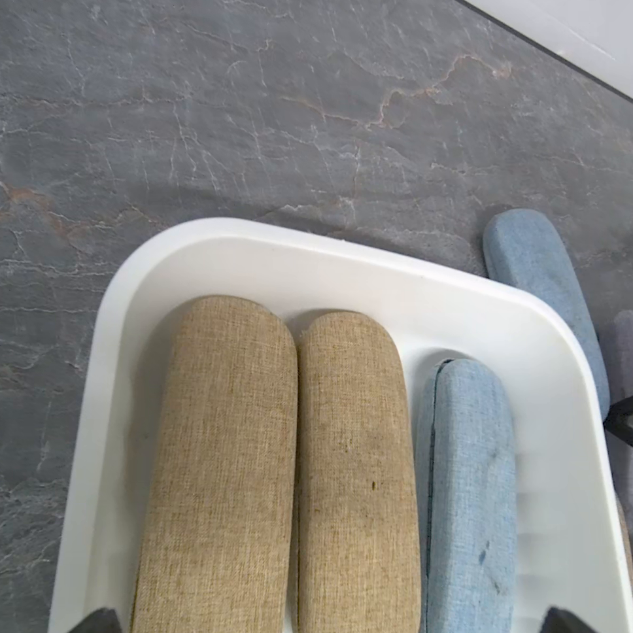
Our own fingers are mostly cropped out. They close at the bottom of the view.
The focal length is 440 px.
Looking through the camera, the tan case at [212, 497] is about 7 in away.
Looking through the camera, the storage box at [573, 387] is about 10 in away.
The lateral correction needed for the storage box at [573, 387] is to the right.
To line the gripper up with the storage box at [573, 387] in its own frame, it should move 5 in right and 1 in down.
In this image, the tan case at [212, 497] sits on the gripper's left.
